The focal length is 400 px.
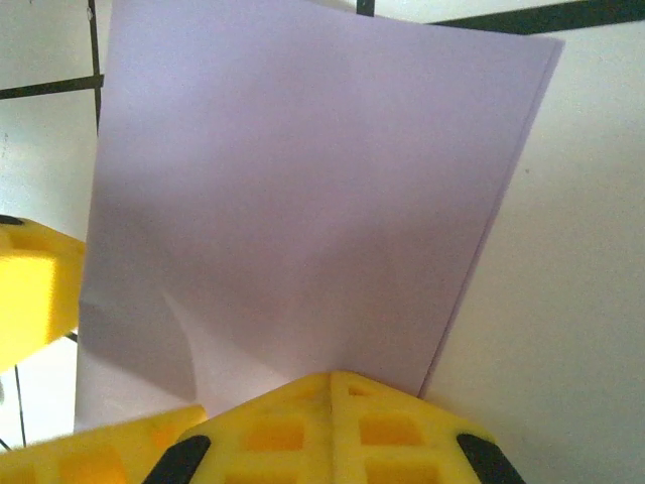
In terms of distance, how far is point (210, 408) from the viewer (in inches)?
4.63

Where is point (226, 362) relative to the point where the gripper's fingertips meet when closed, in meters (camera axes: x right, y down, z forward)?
(-0.029, -0.002, 0.017)

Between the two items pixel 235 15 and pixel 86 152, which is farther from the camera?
pixel 86 152

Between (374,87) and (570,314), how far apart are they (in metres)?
0.05

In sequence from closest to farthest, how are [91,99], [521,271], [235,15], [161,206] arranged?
[521,271], [235,15], [161,206], [91,99]

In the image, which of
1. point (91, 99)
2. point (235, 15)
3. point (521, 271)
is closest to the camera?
point (521, 271)

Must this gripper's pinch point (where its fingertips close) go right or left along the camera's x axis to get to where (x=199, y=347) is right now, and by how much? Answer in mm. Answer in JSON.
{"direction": "left", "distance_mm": 38}

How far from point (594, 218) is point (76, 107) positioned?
6.24 inches

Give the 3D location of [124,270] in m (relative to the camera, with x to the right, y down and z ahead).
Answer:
(-0.063, 0.008, 0.126)

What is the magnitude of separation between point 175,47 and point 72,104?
6.6 centimetres

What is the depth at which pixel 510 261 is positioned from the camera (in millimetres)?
69

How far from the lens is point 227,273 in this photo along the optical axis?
0.10 metres

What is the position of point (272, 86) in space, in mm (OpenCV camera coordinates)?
(-11, -36, 88)

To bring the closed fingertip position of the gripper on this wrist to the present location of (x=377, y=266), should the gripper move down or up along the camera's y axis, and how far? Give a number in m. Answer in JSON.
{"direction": "up", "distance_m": 0.030}

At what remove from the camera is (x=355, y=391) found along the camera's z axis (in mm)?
80

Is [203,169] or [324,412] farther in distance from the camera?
[203,169]

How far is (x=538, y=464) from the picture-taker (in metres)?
0.07

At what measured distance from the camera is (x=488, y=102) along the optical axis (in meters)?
0.07

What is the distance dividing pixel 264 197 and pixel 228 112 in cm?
2.2

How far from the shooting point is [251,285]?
10.0cm

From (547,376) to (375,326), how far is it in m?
0.03

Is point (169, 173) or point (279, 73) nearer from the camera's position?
point (279, 73)

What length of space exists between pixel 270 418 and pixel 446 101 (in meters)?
0.07

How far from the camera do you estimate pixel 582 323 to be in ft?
0.21

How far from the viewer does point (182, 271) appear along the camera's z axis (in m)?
0.11

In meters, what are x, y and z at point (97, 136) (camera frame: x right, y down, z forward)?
(-0.070, -0.034, 0.123)

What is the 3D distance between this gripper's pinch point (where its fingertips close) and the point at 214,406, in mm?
43
